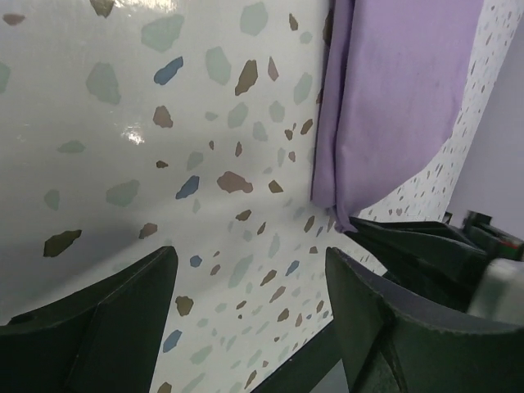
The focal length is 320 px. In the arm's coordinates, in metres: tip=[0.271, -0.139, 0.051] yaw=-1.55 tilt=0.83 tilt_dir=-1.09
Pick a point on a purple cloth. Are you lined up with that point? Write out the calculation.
Purple cloth: at (395, 75)
Where the gripper would land, going straight down: (194, 214)
Offset right in the image ≈ 0.180 m
Offset up in the image ≈ 0.058 m
Image right, in the arm's axes = (cos(yaw), sin(yaw)) = (cos(-1.55), sin(-1.55)) = (0.021, -1.000)
Image up, in the arm's axes = (-sin(yaw), cos(yaw)) = (1.000, 0.021)
Move = offset right × image right + offset up × image up = 0.180 × (0.021, -1.000) + 0.058 × (1.000, 0.021) = (0.062, -0.179) m
Goal = tip + move = (0.271, -0.139) + (0.062, -0.179) = (0.333, -0.318) m
Distance to move = √(0.062² + (-0.179)²) = 0.189 m
Lined up (within 0.02 m)? 0.189 ≥ 0.02, so no
